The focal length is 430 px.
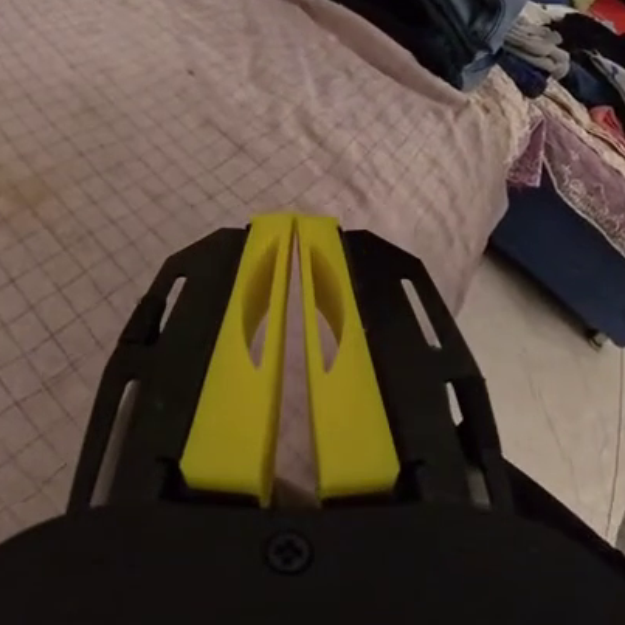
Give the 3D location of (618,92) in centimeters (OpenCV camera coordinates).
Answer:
(118.9, -77.0, 126.1)

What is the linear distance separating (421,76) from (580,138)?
2.954 ft

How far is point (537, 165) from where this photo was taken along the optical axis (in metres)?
1.364

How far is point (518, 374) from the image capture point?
72.03 inches

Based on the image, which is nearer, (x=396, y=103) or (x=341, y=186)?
(x=341, y=186)

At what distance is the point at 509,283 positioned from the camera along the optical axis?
2057 millimetres

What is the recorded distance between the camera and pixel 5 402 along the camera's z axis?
26.7 cm

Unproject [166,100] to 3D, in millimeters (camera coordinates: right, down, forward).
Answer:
(-182, -256, 468)

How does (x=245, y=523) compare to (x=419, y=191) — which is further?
(x=419, y=191)

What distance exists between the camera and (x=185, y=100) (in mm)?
483

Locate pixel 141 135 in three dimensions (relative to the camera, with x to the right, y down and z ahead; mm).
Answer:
(-192, -191, 428)

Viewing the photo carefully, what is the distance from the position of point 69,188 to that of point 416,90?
26.00 inches

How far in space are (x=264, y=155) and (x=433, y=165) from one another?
0.292 metres

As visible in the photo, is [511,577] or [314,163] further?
[314,163]

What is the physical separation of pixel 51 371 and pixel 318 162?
38.8cm

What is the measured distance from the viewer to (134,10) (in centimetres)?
52.3

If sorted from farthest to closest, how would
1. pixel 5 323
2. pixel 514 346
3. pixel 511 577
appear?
pixel 514 346 → pixel 5 323 → pixel 511 577

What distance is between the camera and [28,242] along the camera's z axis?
1.062ft

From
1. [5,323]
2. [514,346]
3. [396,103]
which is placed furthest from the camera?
[514,346]

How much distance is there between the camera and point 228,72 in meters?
0.540

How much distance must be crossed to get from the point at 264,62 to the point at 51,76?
0.323m

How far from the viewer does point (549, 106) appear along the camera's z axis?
126.3 centimetres

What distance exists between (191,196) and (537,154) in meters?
1.377
